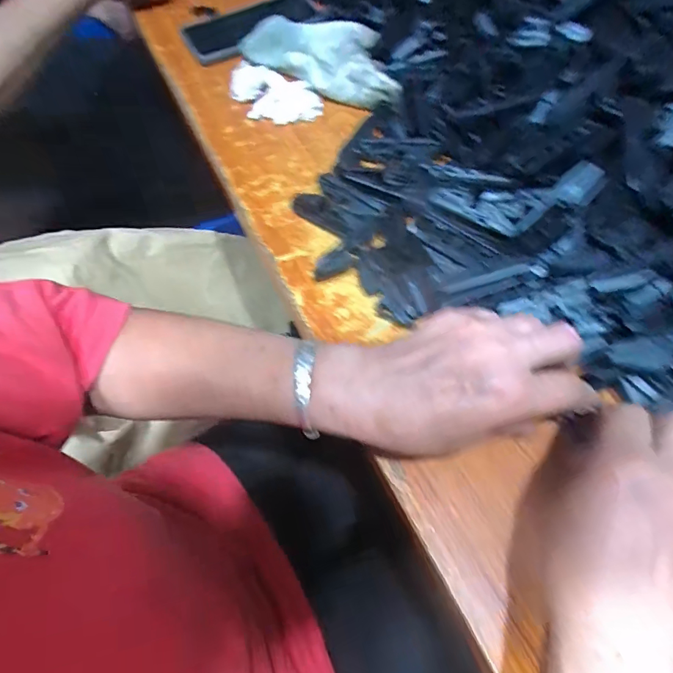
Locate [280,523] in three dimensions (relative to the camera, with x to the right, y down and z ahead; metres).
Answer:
(-0.061, 0.205, 0.489)

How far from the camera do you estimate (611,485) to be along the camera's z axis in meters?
0.211

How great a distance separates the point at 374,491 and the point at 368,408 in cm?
27.7

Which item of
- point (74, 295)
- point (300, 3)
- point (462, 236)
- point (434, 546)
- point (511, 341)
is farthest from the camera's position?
point (300, 3)

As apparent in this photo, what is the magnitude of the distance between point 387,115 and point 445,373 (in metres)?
0.318

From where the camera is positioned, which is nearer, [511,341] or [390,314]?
[511,341]

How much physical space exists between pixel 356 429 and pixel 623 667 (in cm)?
15.1

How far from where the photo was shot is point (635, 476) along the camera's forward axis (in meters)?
0.207

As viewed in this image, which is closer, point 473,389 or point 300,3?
point 473,389

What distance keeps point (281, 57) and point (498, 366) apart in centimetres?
43.9

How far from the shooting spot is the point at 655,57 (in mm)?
340

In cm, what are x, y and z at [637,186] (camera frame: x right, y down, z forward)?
(20.9, -10.4, 31.0)

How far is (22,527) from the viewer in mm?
208

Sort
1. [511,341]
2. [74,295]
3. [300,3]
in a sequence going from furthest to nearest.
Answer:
1. [300,3]
2. [74,295]
3. [511,341]

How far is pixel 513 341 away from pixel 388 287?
0.118 meters

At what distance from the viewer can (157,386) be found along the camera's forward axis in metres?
0.283

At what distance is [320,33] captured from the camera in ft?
1.676

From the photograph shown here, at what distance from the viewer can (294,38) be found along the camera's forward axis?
20.28 inches

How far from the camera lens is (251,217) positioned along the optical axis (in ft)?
1.342

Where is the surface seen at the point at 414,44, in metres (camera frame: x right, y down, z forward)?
(0.084, -0.316, 0.483)

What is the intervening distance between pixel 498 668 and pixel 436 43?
1.780 feet

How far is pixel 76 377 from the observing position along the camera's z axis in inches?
10.60

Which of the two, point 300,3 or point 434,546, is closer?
point 434,546
